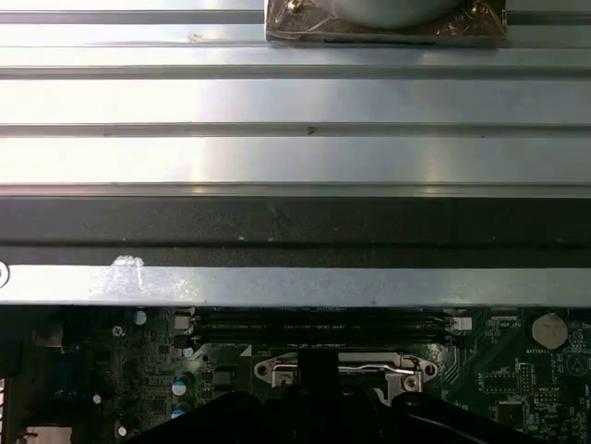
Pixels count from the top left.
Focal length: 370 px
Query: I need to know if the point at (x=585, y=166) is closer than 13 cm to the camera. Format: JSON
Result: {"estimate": false}
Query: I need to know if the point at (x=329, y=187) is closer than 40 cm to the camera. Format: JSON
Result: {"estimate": true}
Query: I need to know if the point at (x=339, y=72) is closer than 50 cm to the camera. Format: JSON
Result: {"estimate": true}
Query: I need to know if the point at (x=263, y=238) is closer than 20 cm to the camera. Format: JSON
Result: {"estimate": true}
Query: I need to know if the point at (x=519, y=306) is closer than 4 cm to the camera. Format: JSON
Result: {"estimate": false}
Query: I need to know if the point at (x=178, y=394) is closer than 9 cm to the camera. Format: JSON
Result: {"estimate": false}
